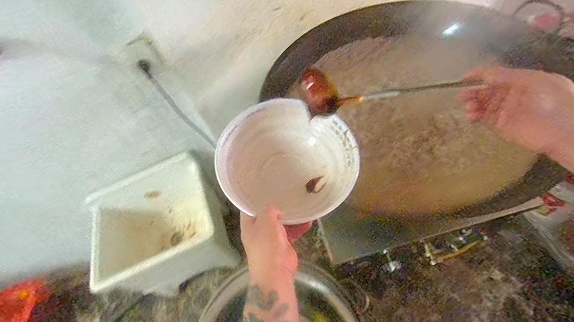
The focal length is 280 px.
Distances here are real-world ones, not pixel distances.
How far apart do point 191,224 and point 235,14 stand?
3.348 feet

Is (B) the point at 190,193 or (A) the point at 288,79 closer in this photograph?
(A) the point at 288,79

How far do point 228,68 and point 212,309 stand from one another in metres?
0.822

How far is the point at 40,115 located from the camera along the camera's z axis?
102.1cm

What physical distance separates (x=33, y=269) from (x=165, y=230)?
2.189 ft

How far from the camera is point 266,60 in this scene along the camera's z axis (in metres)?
1.011

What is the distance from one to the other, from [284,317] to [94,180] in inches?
51.16

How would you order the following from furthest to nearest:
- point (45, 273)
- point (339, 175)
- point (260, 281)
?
1. point (45, 273)
2. point (339, 175)
3. point (260, 281)

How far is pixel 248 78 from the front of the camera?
1.052 metres

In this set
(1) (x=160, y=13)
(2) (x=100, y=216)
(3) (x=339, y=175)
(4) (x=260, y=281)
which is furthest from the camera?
(2) (x=100, y=216)

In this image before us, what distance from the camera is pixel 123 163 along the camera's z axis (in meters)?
1.273

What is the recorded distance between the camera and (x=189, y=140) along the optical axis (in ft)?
3.976

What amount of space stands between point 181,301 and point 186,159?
789 mm

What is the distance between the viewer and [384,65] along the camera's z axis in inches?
32.60

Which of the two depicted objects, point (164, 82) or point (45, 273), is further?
point (45, 273)

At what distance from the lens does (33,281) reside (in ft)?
4.589

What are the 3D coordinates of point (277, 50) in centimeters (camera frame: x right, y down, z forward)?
(-3.2, -39.0, 99.5)

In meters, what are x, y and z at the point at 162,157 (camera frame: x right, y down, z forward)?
(-0.574, -0.014, 1.302)

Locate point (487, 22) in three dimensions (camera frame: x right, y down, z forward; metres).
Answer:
(0.540, -0.372, 0.760)

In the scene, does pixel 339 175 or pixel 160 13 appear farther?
pixel 160 13

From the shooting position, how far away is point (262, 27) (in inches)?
37.00

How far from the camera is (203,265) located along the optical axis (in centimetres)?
154.8

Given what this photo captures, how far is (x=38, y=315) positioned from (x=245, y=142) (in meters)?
1.638
